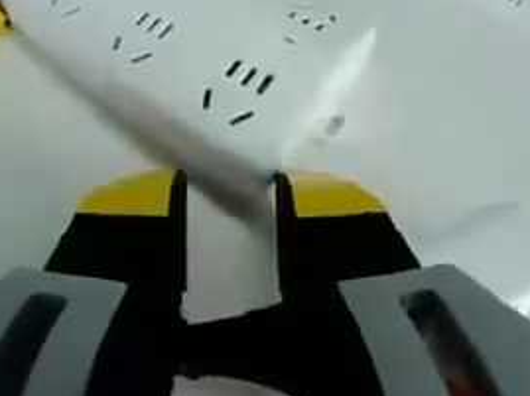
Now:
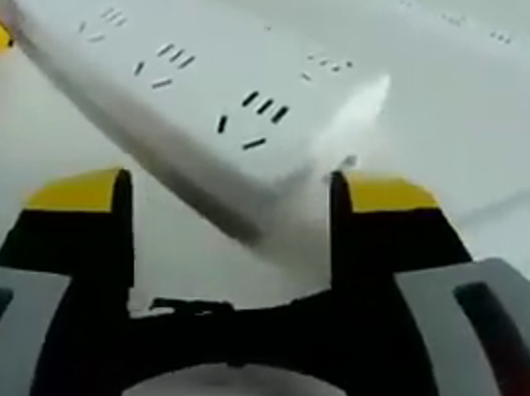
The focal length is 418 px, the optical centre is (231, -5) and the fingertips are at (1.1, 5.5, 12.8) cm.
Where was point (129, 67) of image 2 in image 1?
[106, 42]
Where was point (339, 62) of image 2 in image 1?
[323, 19]
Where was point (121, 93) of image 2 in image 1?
[101, 70]
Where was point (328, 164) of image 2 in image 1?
[316, 134]
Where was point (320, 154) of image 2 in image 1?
[308, 124]
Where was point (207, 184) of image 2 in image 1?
[198, 162]
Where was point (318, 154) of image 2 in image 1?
[306, 125]
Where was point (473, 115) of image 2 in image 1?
[472, 85]
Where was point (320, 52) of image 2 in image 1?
[304, 8]
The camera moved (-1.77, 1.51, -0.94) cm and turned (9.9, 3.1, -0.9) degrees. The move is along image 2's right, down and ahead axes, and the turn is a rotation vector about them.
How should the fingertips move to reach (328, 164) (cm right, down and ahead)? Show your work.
Match in image 1: (316, 134)
Lens distortion: too large to triangulate
Estimated depth ≈ 14.2 cm
Right of the camera ≈ 3.6 cm
Down from the camera ≈ 6.2 cm
Offset = (right, down, depth) - fingertips = (3.6, 6.2, 14.2) - (1.1, 5.5, 12.8) = (2.5, 0.7, 1.4) cm
Between the fingers? maybe
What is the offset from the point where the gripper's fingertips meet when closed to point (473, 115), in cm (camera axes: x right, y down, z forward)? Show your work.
Match in image 1: (472, 85)
Lens distortion: too large to triangulate
Estimated depth ≈ 18.9 cm
Right of the camera ≈ 12.9 cm
Down from the camera ≈ 6.4 cm
Offset = (right, down, depth) - fingertips = (12.9, 6.4, 18.9) - (1.1, 5.5, 12.8) = (11.8, 0.9, 6.1) cm
Between the fingers? no
